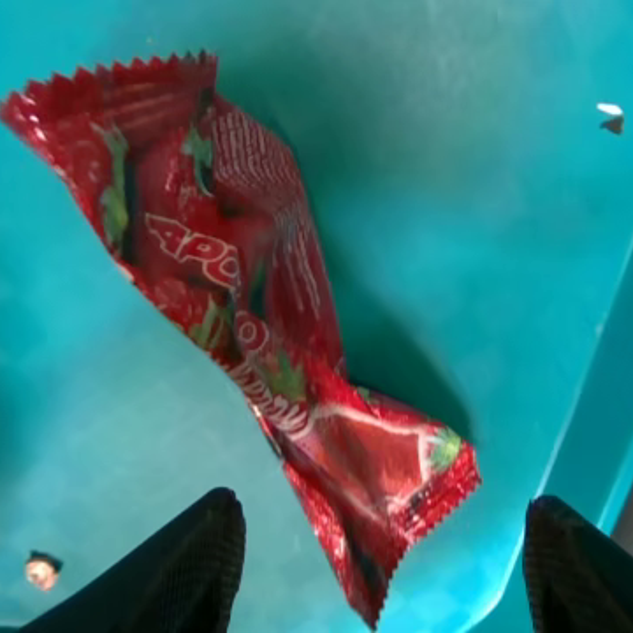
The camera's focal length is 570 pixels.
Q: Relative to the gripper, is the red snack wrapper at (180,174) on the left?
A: Yes
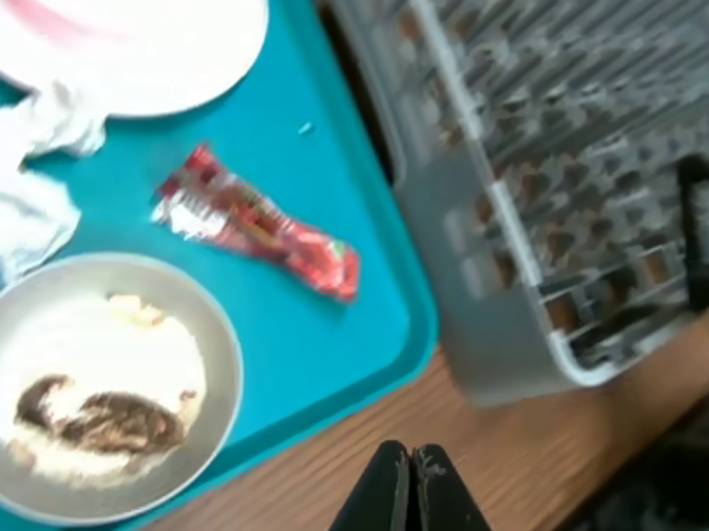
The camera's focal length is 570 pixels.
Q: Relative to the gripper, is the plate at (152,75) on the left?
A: Yes
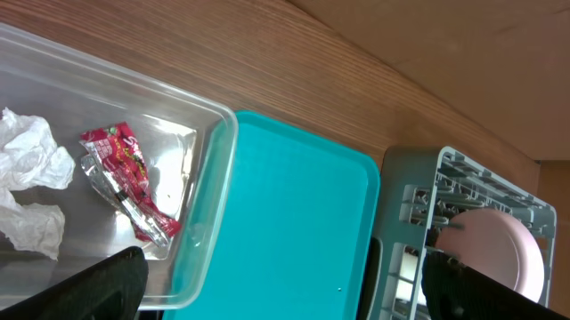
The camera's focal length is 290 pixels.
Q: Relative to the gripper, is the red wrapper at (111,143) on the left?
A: Yes
